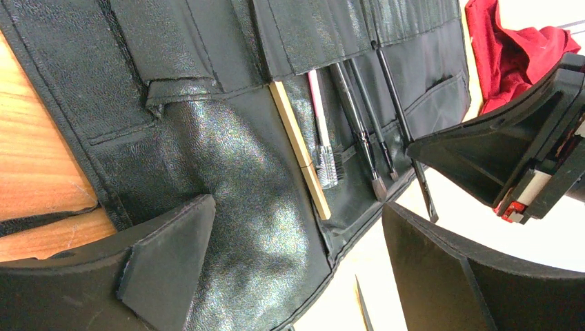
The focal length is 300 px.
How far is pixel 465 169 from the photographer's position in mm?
236

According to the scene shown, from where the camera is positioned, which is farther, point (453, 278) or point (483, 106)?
point (483, 106)

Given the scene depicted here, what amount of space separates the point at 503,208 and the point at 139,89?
0.239 m

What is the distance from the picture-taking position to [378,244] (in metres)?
0.269

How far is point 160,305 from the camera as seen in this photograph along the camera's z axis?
9.3 centimetres

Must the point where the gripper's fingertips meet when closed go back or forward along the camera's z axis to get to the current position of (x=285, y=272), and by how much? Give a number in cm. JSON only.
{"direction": "forward", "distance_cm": 3.3}

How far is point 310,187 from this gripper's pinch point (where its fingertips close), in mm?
47

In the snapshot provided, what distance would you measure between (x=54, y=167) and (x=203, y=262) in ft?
0.230

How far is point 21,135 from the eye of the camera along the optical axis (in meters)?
0.104

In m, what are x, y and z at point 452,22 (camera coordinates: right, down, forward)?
(0.204, -0.192, 0.386)

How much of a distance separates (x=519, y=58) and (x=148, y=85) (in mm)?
597

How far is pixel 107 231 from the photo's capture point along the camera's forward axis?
0.401ft

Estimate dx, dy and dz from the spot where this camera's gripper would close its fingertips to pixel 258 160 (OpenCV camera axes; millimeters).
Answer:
(-22, -23, 21)

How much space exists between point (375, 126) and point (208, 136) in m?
0.150

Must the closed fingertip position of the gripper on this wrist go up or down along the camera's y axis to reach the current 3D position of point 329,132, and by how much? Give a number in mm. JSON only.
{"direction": "up", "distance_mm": 45}

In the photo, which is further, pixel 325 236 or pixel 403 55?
pixel 403 55

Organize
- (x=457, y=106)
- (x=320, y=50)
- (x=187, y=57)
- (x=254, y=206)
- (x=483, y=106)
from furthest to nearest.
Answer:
1. (x=483, y=106)
2. (x=457, y=106)
3. (x=320, y=50)
4. (x=254, y=206)
5. (x=187, y=57)

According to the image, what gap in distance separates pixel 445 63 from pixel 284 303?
1.115 ft

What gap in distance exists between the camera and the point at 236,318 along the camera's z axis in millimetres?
159

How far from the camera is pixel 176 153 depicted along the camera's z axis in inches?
5.53

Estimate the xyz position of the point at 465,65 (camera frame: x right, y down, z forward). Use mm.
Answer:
(242, -148, 424)

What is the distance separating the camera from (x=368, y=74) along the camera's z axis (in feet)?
0.819

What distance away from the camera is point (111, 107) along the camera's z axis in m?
0.122

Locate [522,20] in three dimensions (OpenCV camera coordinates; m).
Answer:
(0.455, -0.300, 0.595)

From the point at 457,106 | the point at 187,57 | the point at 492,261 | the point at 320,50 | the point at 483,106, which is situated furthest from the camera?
the point at 483,106

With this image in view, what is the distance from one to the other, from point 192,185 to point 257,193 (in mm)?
38
